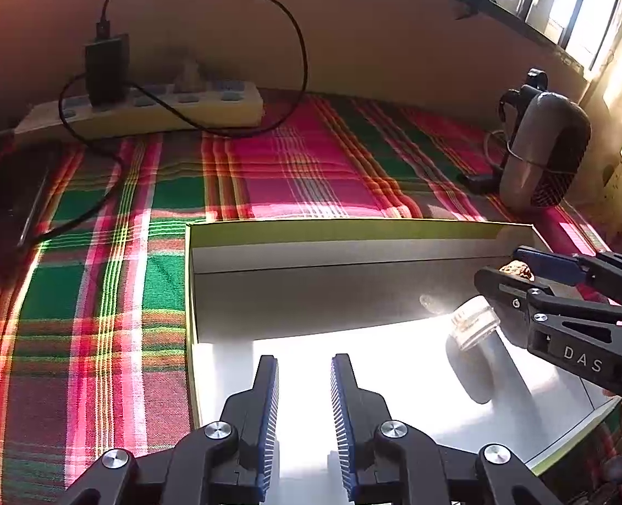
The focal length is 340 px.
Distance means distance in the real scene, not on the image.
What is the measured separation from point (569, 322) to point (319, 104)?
36.7 cm

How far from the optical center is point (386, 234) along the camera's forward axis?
0.190 metres

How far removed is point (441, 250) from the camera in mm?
214

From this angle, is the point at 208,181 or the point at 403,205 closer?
the point at 208,181

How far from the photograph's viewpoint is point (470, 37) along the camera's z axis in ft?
1.308

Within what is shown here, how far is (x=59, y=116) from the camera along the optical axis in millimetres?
231

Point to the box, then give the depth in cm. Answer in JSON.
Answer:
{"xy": [358, 230], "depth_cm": 18.2}

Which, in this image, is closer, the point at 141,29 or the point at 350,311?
the point at 350,311

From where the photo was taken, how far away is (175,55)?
33.6cm

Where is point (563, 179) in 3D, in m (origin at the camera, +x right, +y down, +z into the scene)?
(0.270, -0.083, 0.284)

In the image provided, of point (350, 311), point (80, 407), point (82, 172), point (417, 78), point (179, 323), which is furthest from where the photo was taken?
point (417, 78)

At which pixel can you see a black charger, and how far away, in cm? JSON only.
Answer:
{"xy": [107, 71], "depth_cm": 24.3}

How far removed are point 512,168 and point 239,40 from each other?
338 millimetres

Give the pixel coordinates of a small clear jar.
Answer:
(473, 326)

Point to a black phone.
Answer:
(3, 208)

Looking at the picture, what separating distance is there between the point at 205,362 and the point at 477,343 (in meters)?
0.150

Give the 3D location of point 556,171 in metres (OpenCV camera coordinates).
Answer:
(0.243, -0.086, 0.266)

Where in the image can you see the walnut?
(516, 270)

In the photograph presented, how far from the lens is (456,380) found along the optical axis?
15.8 cm

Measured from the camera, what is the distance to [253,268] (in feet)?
0.592

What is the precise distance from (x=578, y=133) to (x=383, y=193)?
0.222 m

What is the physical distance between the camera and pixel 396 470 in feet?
0.215
